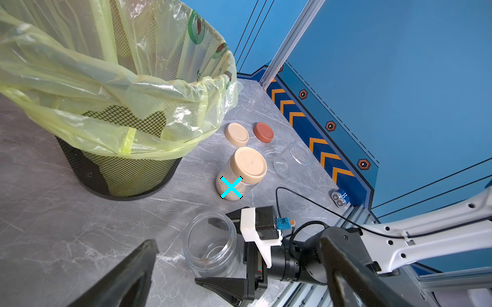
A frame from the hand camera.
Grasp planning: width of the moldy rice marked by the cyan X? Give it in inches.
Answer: ~2.9 in
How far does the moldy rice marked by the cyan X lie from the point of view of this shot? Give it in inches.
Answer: ~15.0 in
